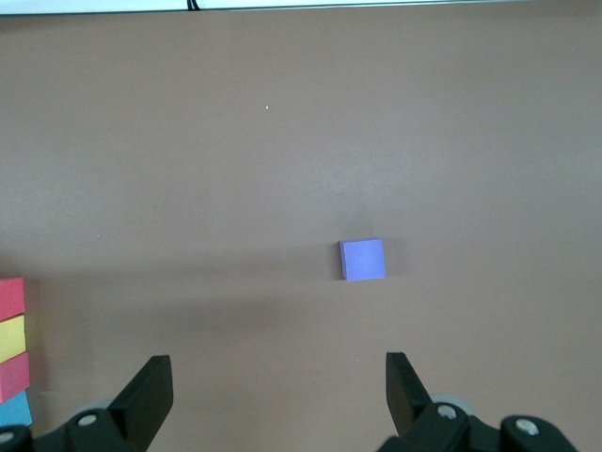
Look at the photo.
Prompt: Would taping a card over the right half of the image leave the yellow block at (13, 327) mostly uncovered?
A: yes B: no
Response: A

Prompt: Quick one: tapping the purple cube at (362, 256) to move it farther from the pink block at (11, 287). right or left side, as seen in the image?
A: right B: left
Response: B

Prompt: Hit the yellow block at (13, 327) sideways toward the farthest side edge of the frame. Which way is that, left or right?
A: left B: right
Response: B

